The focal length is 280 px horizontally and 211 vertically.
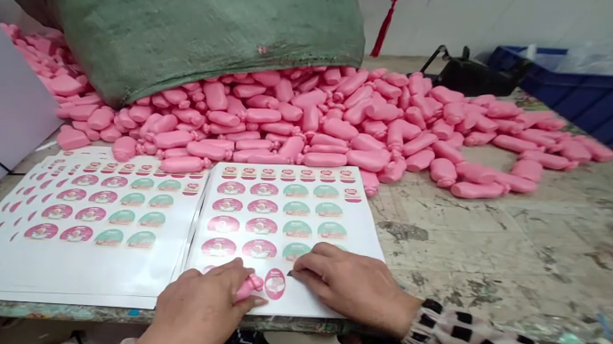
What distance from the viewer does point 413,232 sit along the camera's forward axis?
1.470ft

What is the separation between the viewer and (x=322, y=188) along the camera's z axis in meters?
0.468

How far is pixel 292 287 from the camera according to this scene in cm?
30.6

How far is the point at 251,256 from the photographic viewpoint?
0.332 m

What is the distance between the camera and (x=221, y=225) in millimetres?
370

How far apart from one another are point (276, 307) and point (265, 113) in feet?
1.533

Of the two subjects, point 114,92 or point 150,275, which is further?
point 114,92

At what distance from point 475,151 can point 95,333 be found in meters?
0.878

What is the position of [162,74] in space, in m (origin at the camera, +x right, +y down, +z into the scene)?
(-0.267, -0.237, 0.532)

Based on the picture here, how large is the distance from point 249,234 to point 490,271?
335 millimetres

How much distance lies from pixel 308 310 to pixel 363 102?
1.799 ft

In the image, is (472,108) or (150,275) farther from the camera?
(472,108)

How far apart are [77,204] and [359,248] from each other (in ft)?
1.452

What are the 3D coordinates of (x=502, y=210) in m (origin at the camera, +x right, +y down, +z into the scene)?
(0.317, 0.091, 0.518)

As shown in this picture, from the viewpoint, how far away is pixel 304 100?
0.633m

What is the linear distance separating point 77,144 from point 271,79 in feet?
1.415

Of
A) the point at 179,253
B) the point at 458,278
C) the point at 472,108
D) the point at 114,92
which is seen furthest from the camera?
the point at 472,108

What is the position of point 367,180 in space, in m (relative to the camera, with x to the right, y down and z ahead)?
(0.100, 0.024, 0.507)

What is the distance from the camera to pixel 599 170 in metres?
0.654

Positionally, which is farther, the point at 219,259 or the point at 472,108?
the point at 472,108

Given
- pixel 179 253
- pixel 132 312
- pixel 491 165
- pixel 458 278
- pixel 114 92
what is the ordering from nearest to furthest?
pixel 132 312
pixel 179 253
pixel 458 278
pixel 114 92
pixel 491 165

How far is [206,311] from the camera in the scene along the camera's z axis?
0.676 ft

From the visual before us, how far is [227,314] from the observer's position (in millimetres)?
217
